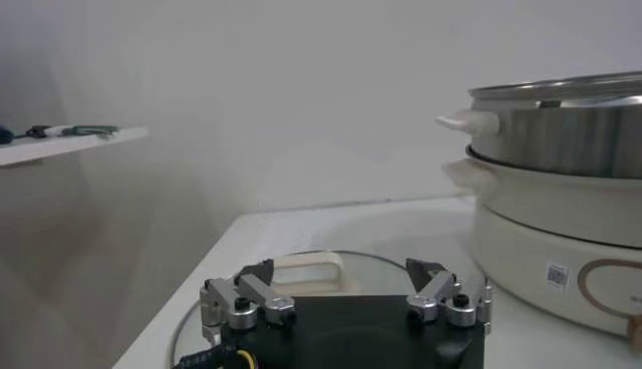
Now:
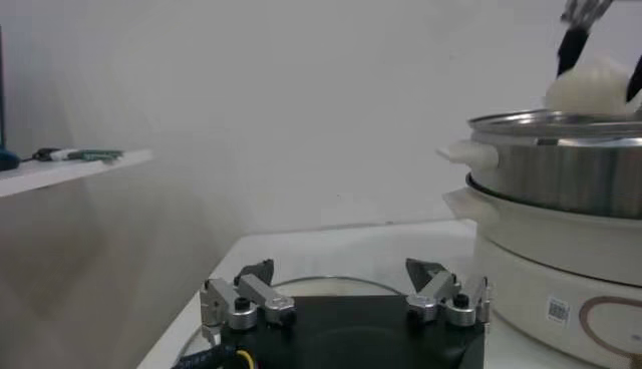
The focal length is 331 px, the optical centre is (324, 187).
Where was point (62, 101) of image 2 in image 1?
[55, 79]
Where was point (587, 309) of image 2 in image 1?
[585, 273]
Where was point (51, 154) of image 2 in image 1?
[45, 131]
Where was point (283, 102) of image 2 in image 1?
[280, 79]
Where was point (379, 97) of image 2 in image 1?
[378, 73]
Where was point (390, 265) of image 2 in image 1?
[389, 240]
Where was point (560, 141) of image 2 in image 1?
[562, 103]
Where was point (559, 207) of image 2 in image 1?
[560, 170]
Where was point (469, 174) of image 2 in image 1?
[470, 146]
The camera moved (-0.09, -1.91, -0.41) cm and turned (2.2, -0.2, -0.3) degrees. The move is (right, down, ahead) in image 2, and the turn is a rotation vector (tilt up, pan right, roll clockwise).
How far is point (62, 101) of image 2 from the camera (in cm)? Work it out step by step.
Match in image 1: (55, 79)
Lens distortion: small
Without the rotation = (55, 79) rotated by (-2.2, 0.2, 0.3) degrees = (61, 92)
Parallax in y = 92 - 101 = -9 px, too small to triangulate
Depth by eye ≈ 68.2 cm
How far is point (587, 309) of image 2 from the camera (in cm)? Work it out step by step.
Match in image 1: (585, 273)
Lens distortion: small
Without the rotation = (585, 273) rotated by (-2.2, 0.2, 0.3) degrees = (589, 288)
Parallax in y = 288 - 309 = -21 px
Pixels from centre = 288 - 187 = 101 px
Depth = (focal length * move down - pixels from centre * move ahead) / parallax = (331 * (-1.91) - 101 * (-0.41)) / (-21) = (-632.21 - (-41.41)) / (-21) = -590.8 / (-21) = 28.1 cm
